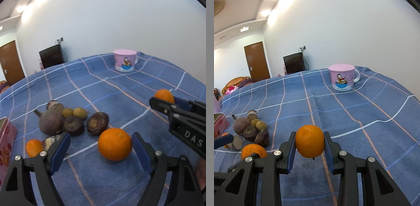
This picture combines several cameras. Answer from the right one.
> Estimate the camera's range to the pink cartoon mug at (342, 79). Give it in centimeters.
32.7 centimeters
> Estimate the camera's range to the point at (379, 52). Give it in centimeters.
69.6 centimeters
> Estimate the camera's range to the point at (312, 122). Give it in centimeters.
20.8 centimeters
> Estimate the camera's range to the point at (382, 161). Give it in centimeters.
10.4 centimeters
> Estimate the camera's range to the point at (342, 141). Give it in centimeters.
15.3 centimeters
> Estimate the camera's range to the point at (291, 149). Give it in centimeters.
8.0 centimeters
